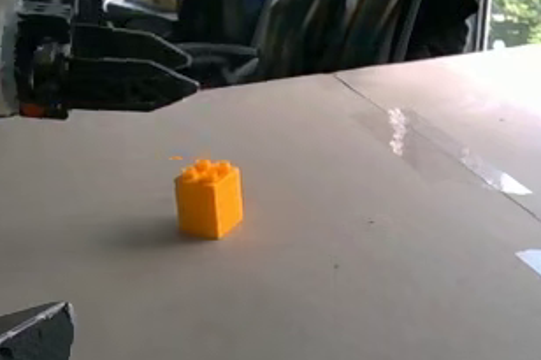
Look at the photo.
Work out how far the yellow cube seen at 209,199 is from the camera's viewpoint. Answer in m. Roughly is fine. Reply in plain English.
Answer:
The yellow cube seen at 209,199 sits 0.43 m from the camera.
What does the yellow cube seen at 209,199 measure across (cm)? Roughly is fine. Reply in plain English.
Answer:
The yellow cube seen at 209,199 is roughly 4 cm across.
